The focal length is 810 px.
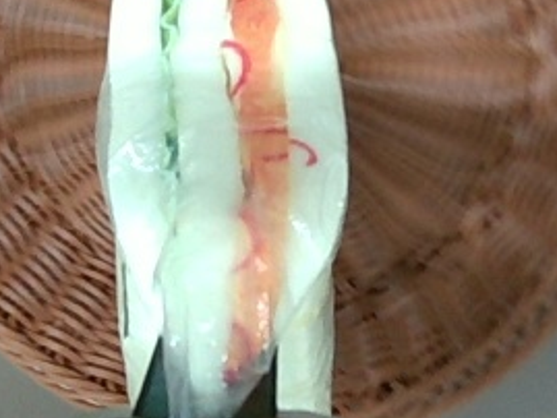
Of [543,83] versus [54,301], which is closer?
[543,83]

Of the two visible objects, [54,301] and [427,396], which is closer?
[427,396]

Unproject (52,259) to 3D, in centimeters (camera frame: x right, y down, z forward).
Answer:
(-9.5, 2.1, 34.5)

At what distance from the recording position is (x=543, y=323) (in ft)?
0.912

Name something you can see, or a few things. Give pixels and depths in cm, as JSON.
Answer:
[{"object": "sandwich", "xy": [224, 156], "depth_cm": 15.9}]

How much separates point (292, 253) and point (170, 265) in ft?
0.075

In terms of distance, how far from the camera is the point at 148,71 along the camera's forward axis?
0.175m

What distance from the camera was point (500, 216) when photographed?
0.987 feet

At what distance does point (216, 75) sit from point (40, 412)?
279 millimetres

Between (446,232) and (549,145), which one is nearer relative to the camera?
(549,145)

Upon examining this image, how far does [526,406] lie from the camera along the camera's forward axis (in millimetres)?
349

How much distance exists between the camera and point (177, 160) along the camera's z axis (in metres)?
0.161

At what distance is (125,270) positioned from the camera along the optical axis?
155 mm

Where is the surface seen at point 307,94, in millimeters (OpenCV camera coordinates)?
(6, -24, 166)

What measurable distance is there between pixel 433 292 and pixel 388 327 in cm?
2.2

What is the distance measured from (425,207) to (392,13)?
0.077 m

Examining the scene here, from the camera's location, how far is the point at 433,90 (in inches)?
11.94

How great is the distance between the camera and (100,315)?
341 millimetres
